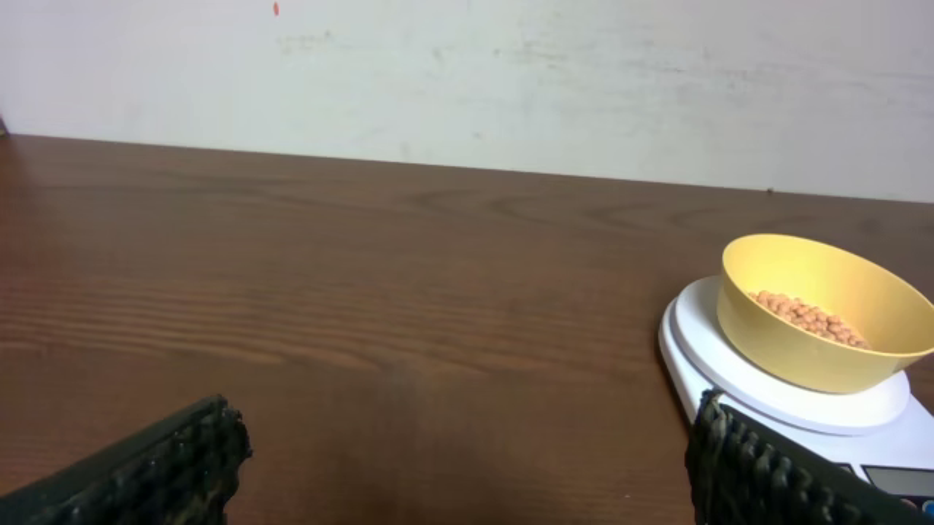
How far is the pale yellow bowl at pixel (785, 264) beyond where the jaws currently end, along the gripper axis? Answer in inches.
9.0 in ahead.

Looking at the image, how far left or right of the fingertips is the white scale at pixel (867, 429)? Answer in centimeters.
Close to 22.8 cm right.

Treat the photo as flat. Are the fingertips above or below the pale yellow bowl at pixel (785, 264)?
In the photo, the fingertips are below the pale yellow bowl at pixel (785, 264).

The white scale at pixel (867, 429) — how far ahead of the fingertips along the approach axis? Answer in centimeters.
Still 13.0 cm.

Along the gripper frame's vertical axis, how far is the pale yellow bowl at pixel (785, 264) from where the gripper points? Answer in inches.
It's 3.0 in down in the gripper's frame.

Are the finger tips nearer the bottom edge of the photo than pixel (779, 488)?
No.

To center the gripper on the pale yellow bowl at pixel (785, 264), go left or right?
right

